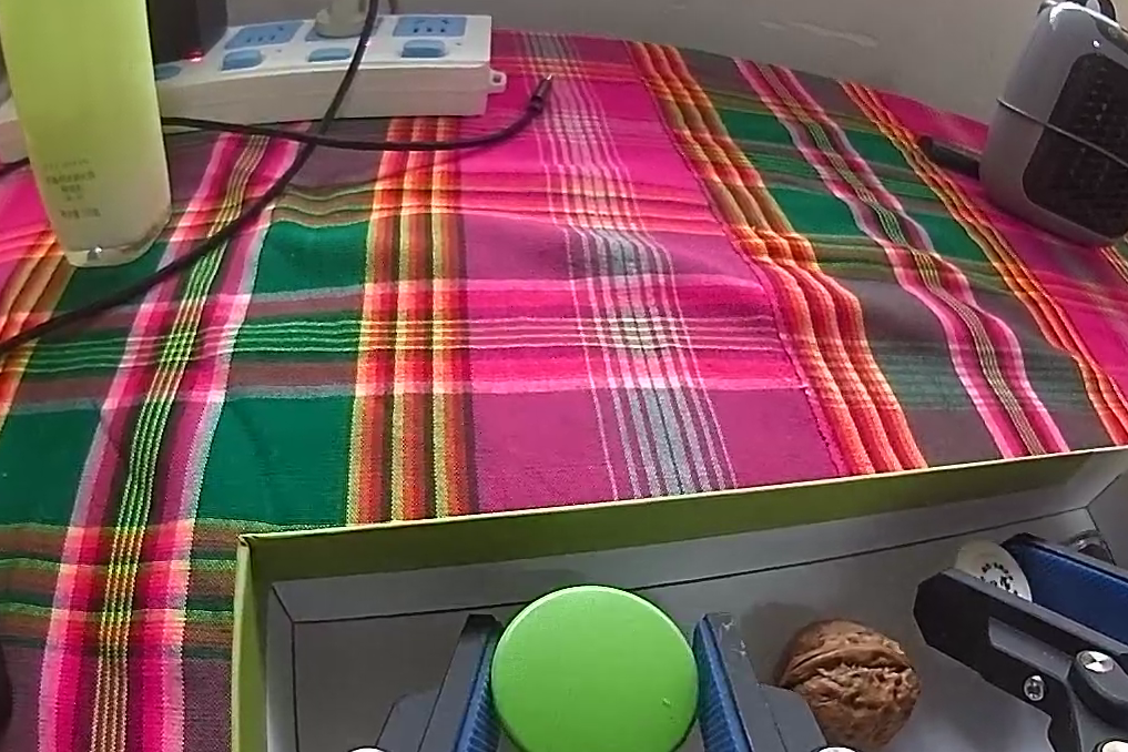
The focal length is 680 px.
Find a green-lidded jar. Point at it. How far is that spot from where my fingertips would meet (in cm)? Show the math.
Where the fingertips would meet: pixel (596, 638), depth ≈ 13.1 cm
Green-lidded jar: pixel (595, 679), depth ≈ 10.1 cm
Ahead = object depth - fingertip depth = 10.1 - 13.1 = -3.0 cm
Right of the fingertips ≈ 0.0 cm
Down from the fingertips ≈ -0.1 cm
Distance = √(ahead² + right² + down²) = √((-3.0)² + 0.0² + (-0.1)²) = 3.0 cm
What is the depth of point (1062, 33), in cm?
23.1
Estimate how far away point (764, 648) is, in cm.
14.2
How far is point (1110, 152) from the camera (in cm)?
26.2
